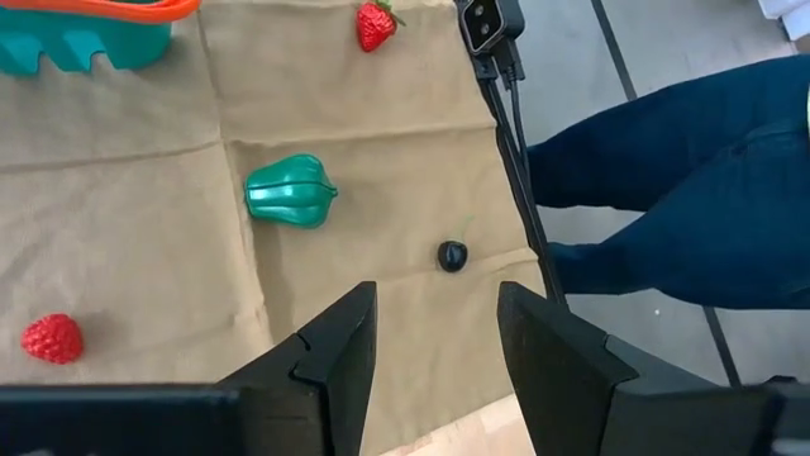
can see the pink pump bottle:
No
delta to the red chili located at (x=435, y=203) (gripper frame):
Not in this picture
sideways offset of the basket located at (x=76, y=39) from fingertips:
Left by 8 in
